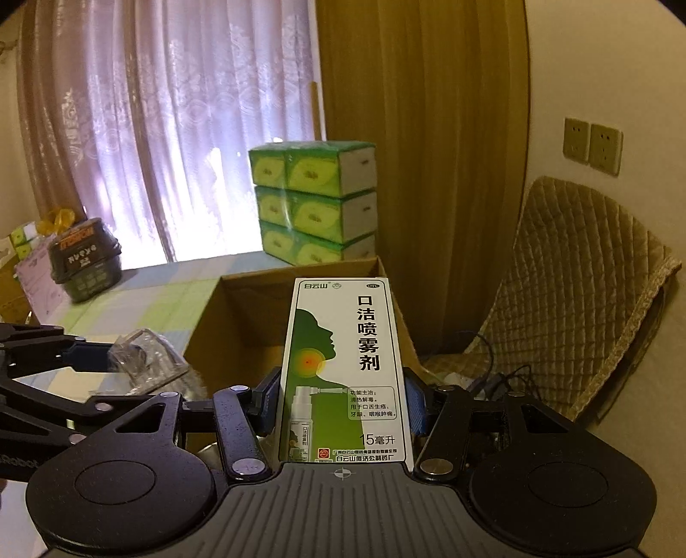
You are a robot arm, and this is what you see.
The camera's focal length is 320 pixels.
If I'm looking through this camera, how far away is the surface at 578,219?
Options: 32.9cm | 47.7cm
47.7cm

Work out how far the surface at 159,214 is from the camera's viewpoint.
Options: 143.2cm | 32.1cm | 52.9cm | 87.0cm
143.2cm

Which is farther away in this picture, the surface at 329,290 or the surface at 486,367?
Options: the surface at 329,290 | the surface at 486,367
the surface at 486,367

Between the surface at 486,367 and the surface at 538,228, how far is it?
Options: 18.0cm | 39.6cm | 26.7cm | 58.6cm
39.6cm

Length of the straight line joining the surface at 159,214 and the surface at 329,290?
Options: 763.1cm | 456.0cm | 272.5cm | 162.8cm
162.8cm

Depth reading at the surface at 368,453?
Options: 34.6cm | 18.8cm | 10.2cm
10.2cm

